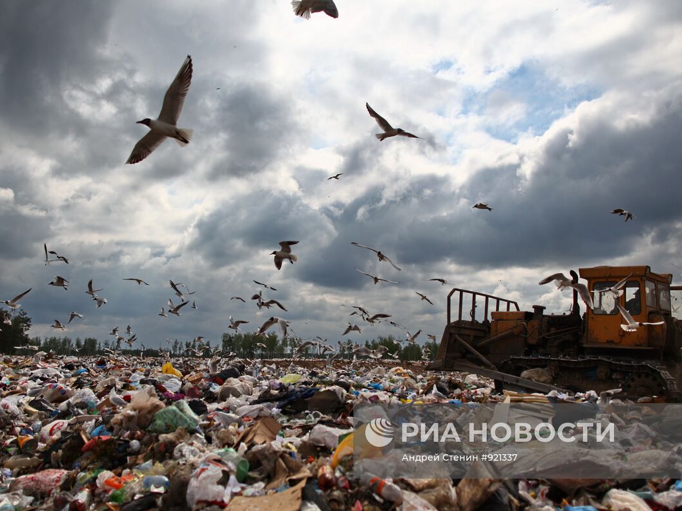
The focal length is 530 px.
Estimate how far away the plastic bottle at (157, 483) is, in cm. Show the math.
Opposite edges: (142, 482), (169, 483)
Real span ≈ 21.2 cm
Span in pixels = √((169 − 142)² + (483 − 482)²) = 27 px
Distance from the camera = focal length × real span / span in pixels = 530 × 21.2 / 27 = 416.1 cm
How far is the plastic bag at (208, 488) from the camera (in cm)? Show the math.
Opposite edges: (205, 463), (206, 504)
Real span ≈ 29.5 cm
Span in pixels = √((206 − 205)² + (504 − 463)²) = 41 px
Distance from the camera = focal length × real span / span in pixels = 530 × 29.5 / 41 = 381.3 cm
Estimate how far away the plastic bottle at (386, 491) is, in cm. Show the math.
Opposite edges: (369, 482), (403, 498)
Real span ≈ 26.9 cm
Span in pixels = √((403 − 369)² + (498 − 482)²) = 38 px
Distance from the camera = focal length × real span / span in pixels = 530 × 26.9 / 38 = 375.2 cm
